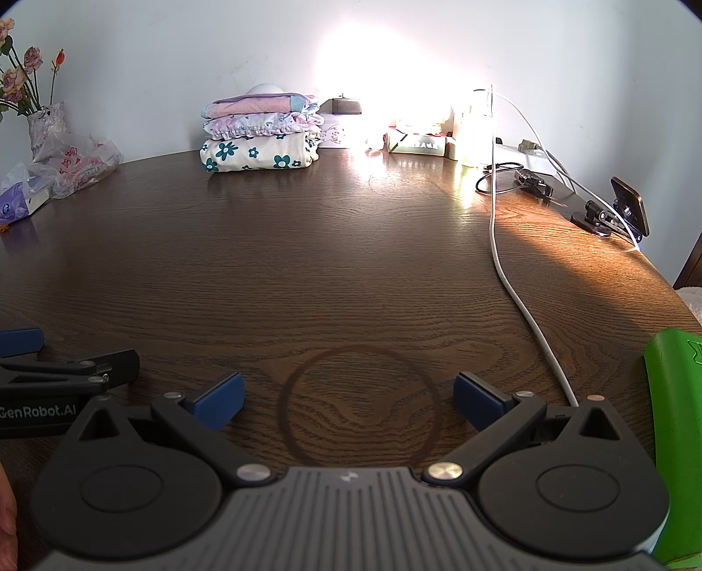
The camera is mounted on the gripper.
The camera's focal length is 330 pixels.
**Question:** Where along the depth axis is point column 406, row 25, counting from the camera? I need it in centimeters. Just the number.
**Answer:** 45.8

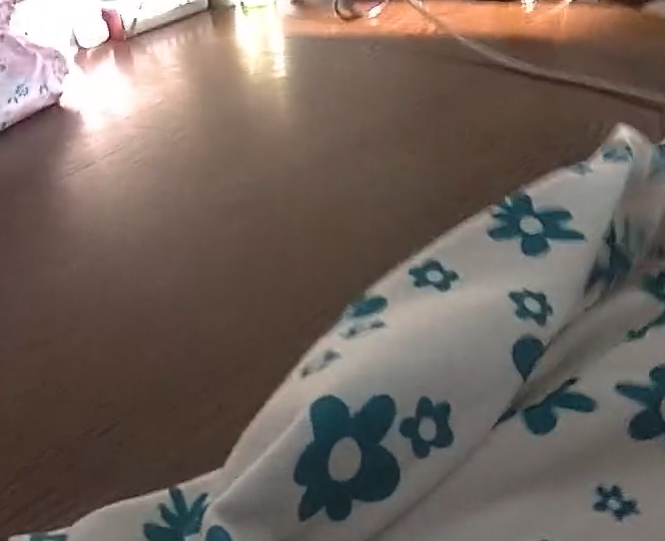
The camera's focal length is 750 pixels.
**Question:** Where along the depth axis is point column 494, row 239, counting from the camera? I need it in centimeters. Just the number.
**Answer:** 24.0

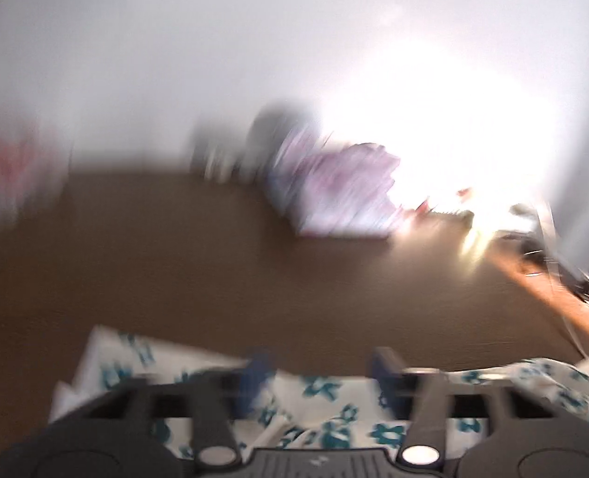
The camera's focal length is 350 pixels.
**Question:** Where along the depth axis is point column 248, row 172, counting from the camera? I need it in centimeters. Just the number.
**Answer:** 58.3

